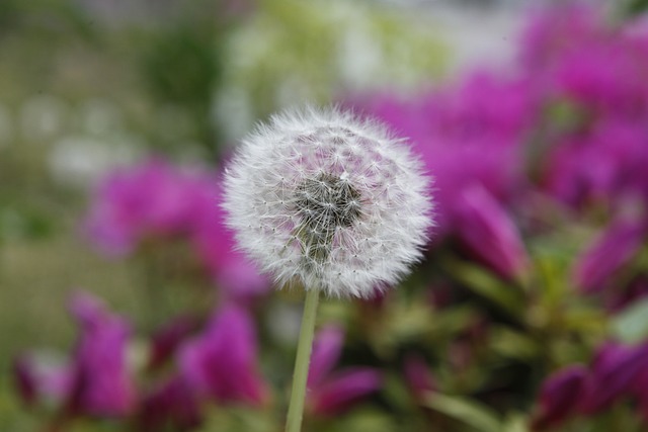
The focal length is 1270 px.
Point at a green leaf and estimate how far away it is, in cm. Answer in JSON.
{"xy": [488, 286], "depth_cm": 41.8}
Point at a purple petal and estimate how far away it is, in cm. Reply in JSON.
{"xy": [225, 359], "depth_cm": 38.3}
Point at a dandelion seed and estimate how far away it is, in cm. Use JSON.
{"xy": [329, 201], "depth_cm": 26.6}
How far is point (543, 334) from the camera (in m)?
0.41
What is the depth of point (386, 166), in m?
0.28
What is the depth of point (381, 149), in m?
0.28
